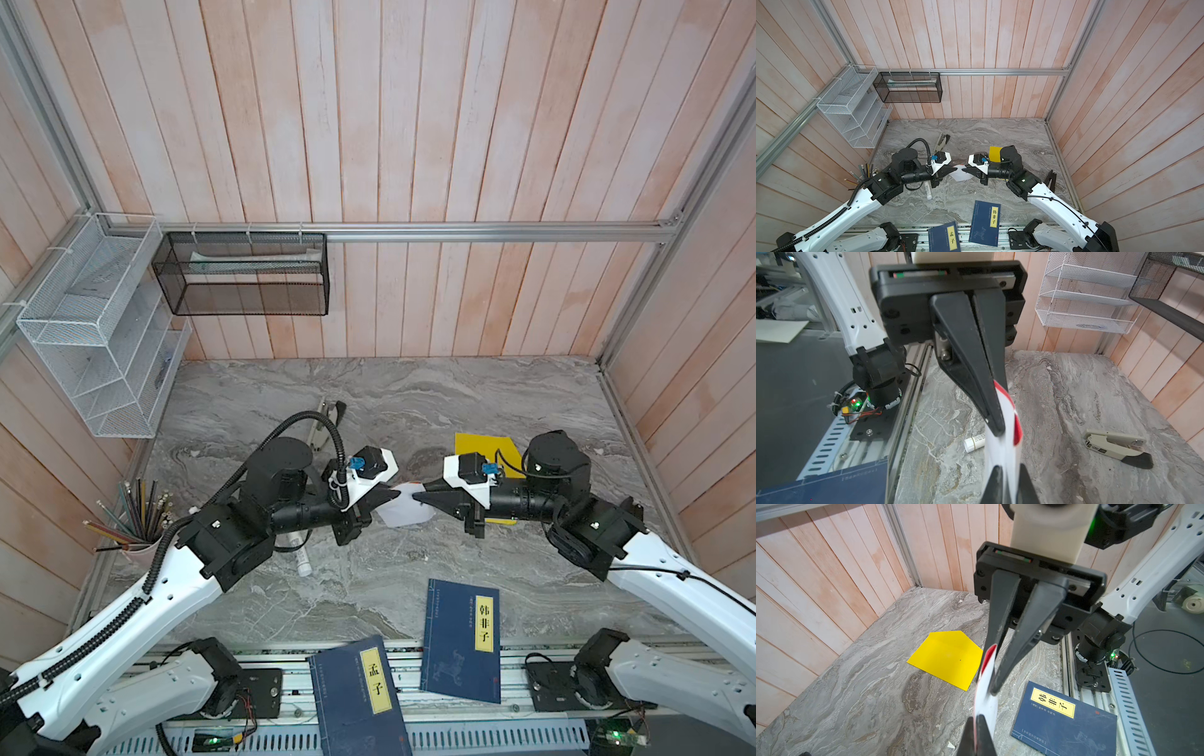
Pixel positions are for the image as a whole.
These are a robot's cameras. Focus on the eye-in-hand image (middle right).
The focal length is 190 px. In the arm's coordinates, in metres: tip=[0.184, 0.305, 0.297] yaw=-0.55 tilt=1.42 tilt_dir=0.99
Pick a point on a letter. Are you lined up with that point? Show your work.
Letter: at (999, 452)
Spot straight below the gripper: (1006, 475)
Error right in the image ≈ -0.004 m
Error up in the image ≈ 0.012 m
Image right, in the arm's axes = (cos(yaw), sin(yaw)) = (cos(-0.55), sin(-0.55)) = (0.853, -0.523)
Image up, in the arm's axes = (-sin(yaw), cos(yaw)) = (0.523, 0.853)
Move = error right * image right + error up * image up = -0.004 * (0.853, -0.523) + 0.012 * (0.523, 0.853) = (0.003, 0.012) m
Goal = tip + move = (0.184, 0.305) + (0.003, 0.012) = (0.187, 0.317) m
Distance to move = sqrt(0.003^2 + 0.012^2) = 0.012 m
Lined up (within 0.02 m)? 0.012 < 0.02, so yes
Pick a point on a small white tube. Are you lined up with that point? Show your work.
Small white tube: at (974, 443)
Spot straight below the gripper: (1006, 475)
Error right in the image ≈ -0.023 m
Error up in the image ≈ 0.185 m
Image right, in the arm's axes = (cos(yaw), sin(yaw)) = (cos(-0.55), sin(-0.55)) = (0.853, -0.523)
Image up, in the arm's axes = (-sin(yaw), cos(yaw)) = (0.523, 0.853)
Move = error right * image right + error up * image up = -0.023 * (0.853, -0.523) + 0.185 * (0.523, 0.853) = (0.077, 0.170) m
Goal = tip + move = (0.184, 0.305) + (0.077, 0.170) = (0.261, 0.475) m
Distance to move = sqrt(0.077^2 + 0.170^2) = 0.187 m
Lined up (within 0.02 m)? 0.187 >= 0.02, so no
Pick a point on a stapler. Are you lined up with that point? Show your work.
Stapler: at (1116, 448)
Spot straight below the gripper: (1006, 475)
Error right in the image ≈ 0.294 m
Error up in the image ≈ 0.200 m
Image right, in the arm's axes = (cos(yaw), sin(yaw)) = (cos(-0.55), sin(-0.55)) = (0.853, -0.523)
Image up, in the arm's axes = (-sin(yaw), cos(yaw)) = (0.523, 0.853)
Move = error right * image right + error up * image up = 0.294 * (0.853, -0.523) + 0.200 * (0.523, 0.853) = (0.355, 0.017) m
Goal = tip + move = (0.184, 0.305) + (0.355, 0.017) = (0.539, 0.322) m
Distance to move = sqrt(0.355^2 + 0.017^2) = 0.355 m
Lined up (within 0.02 m)? 0.355 >= 0.02, so no
